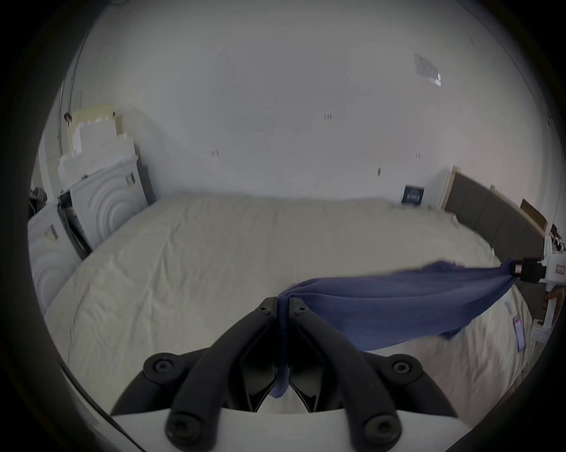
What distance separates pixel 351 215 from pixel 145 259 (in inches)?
33.96

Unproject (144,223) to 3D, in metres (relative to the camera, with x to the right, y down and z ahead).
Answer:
(-0.700, -0.014, 0.652)

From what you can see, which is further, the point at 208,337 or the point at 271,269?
the point at 271,269

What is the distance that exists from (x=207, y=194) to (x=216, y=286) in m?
0.75

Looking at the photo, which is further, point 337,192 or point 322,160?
point 337,192

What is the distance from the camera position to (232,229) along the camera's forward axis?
2.055 ft

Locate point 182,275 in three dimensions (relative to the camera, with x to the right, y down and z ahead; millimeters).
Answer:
(-293, 143, 415)

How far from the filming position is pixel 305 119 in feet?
2.48

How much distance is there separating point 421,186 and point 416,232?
528 mm

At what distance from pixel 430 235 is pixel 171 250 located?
1.07 metres

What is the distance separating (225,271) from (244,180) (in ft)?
2.19

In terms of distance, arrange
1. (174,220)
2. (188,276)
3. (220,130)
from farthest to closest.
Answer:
(220,130), (174,220), (188,276)

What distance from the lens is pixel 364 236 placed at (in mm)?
585

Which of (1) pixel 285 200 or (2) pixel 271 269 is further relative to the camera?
(1) pixel 285 200

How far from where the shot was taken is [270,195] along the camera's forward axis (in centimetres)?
100.2

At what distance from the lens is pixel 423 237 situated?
0.56 m

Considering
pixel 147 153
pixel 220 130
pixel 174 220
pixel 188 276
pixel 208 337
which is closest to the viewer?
pixel 208 337

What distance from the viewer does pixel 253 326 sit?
7.3 centimetres

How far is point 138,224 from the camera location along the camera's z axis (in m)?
0.65

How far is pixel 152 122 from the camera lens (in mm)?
763

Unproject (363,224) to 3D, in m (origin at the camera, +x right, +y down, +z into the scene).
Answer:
(0.344, -0.010, 0.665)

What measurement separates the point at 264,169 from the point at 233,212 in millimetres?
335

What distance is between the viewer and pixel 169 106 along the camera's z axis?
0.71 m
